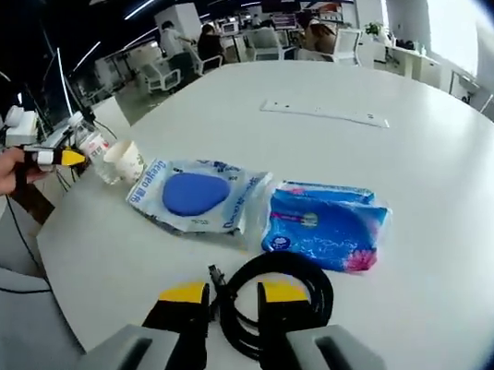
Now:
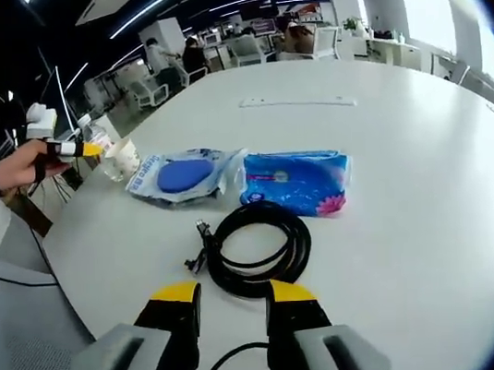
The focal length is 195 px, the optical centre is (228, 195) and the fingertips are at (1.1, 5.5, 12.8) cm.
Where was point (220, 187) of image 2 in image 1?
[239, 227]
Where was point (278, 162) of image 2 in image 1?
[310, 204]
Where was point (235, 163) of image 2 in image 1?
[259, 193]
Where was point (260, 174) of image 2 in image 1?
[288, 214]
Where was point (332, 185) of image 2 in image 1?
[365, 237]
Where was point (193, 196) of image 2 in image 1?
[205, 230]
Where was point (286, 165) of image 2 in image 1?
[318, 207]
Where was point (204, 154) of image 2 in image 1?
[219, 169]
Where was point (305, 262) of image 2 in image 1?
[326, 320]
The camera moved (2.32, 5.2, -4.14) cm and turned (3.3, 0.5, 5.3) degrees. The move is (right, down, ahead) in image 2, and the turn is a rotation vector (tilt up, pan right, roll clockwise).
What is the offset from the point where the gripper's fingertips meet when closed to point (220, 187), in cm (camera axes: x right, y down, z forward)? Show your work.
Same point in image 1: (239, 227)
Lens distortion: small
With the camera's turn undone = (239, 227) rotated by (-3.3, -0.5, -5.3) degrees = (241, 238)
Disparity in y = 238 - 187 = 51 px
Pixels from centre = 238 - 195 = 43 px
Depth = (focal length × move down - pixels from centre × move ahead) / disparity = (195 × 5.2 - 43 × (-4.14)) / 51 = (1014 - (-178.02)) / 51 = 1192.02 / 51 = 23.4 cm
Right of the camera = (x - centre x) × depth / focal length = (220 - 228) × 23.4 / 195 = -1.0 cm
Down from the camera = (y - centre y) × depth / focal length = (187 - 195) × 23.4 / 195 = -1.0 cm
Offset = (right, down, depth) - fingertips = (-1.0, -1.0, 23.4) - (1.1, 5.5, 12.8) = (-2.1, -6.5, 10.6) cm
If I closed now, would that point be between the fingertips? no
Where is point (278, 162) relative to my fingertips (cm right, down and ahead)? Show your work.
Same point in image 1: (310, 204)
Lens distortion: small
With the camera's turn undone = (310, 204) rotated by (-3.3, -0.5, -5.3) degrees = (309, 208)
Disparity in y = 208 - 162 = 46 px
Pixels from centre = 208 - 195 = 13 px
Depth = (focal length × move down - pixels from centre × move ahead) / disparity = (195 × 5.2 - 13 × (-4.14)) / 46 = (1014 - (-53.82)) / 46 = 1067.82 / 46 = 23.2 cm
Right of the camera ≈ 6.2 cm
Down from the camera ≈ -4.0 cm
Offset = (right, down, depth) - fingertips = (6.2, -4.0, 23.2) - (1.1, 5.5, 12.8) = (5.1, -9.5, 10.4) cm
If I closed now, would that point be between the fingertips? no
